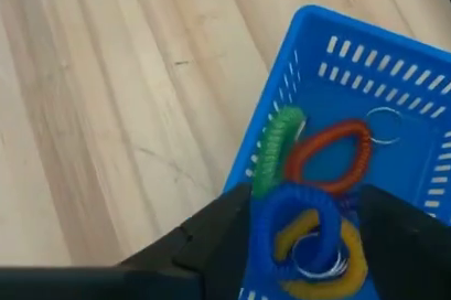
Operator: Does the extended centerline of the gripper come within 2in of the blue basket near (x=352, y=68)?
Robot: yes
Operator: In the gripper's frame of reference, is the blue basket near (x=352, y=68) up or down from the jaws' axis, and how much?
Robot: 0.8in up
